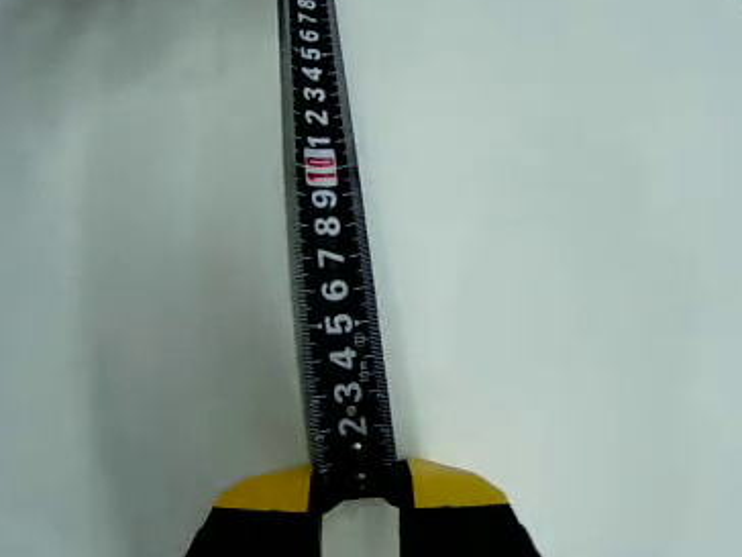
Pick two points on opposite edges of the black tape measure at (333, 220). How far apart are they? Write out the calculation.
Actual size ≈ 2.3 cm
Endpoints: (289, 225), (364, 217)
Size in the image = √((364 − 289)² + (225 − 217)²) = 75 px
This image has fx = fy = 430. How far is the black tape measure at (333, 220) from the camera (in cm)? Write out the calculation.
Distance from the camera = focal length × actual size / size in the image = 430 × 2.3 / 75 = 13.2 cm
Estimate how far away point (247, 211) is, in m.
0.146
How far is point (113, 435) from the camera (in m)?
0.129
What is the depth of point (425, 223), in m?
0.143
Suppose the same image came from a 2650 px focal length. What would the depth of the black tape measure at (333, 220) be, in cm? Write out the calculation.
Distance from the camera = focal length × actual size / size in the image = 2650 × 2.3 / 75 = 81.3 cm
